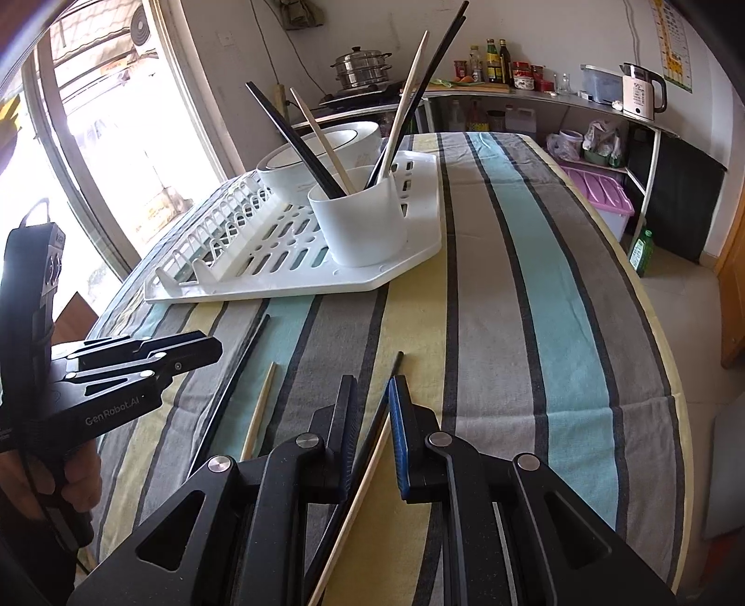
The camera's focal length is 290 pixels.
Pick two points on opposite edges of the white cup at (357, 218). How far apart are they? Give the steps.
Real size ≈ 6.3 cm
Opposite edges: (323, 232), (400, 201)
Apparent size = √((400 − 323)² + (232 − 201)²) = 83 px
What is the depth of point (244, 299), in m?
0.25
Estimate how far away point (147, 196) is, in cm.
255.6
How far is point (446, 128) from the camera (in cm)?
118.1
